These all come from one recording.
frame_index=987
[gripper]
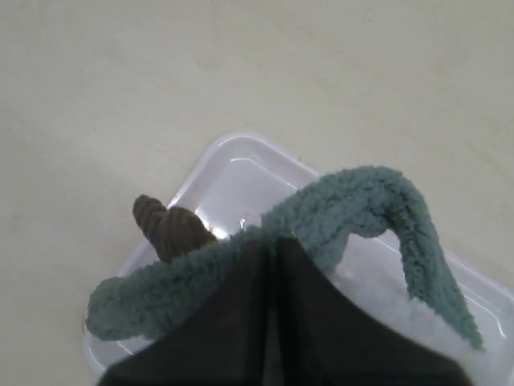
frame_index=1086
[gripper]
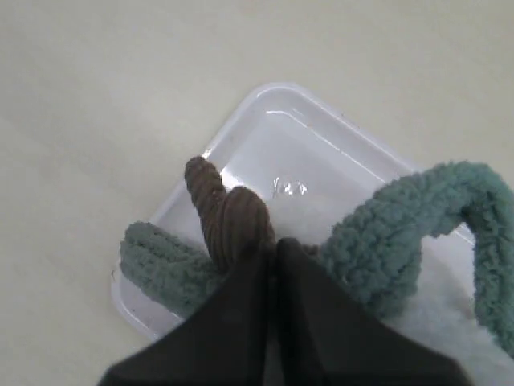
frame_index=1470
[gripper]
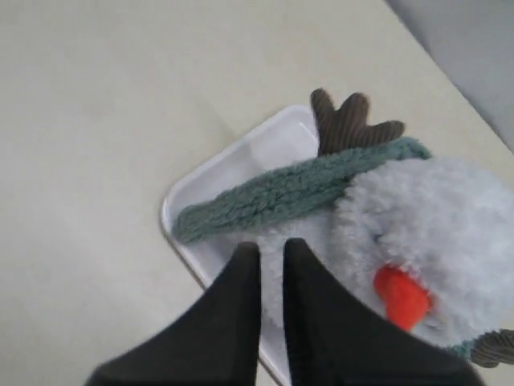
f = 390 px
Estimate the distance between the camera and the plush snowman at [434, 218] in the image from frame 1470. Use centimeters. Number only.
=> 19.9
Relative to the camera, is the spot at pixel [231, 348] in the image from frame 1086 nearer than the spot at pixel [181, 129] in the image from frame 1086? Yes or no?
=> yes
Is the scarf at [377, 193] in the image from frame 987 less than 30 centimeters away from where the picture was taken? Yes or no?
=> yes
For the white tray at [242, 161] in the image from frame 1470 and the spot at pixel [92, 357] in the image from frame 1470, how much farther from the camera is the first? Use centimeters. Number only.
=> 9.5
